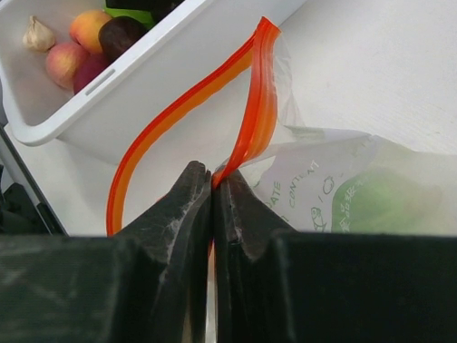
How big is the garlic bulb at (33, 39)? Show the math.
True size ≈ 4.4 cm
Endpoints: (27, 48), (46, 25)
Size in pixels = sqrt((46 - 27)^2 + (48 - 25)^2) = 30 px
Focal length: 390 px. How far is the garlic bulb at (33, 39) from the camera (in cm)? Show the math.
Depth = focal length * true size / size in pixels = 390 * 4.4 / 30 = 57.2 cm
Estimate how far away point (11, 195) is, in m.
0.559
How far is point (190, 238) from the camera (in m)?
0.085
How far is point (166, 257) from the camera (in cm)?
6.6
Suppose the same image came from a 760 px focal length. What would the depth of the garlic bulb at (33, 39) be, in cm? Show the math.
Depth = focal length * true size / size in pixels = 760 * 4.4 / 30 = 111.5 cm
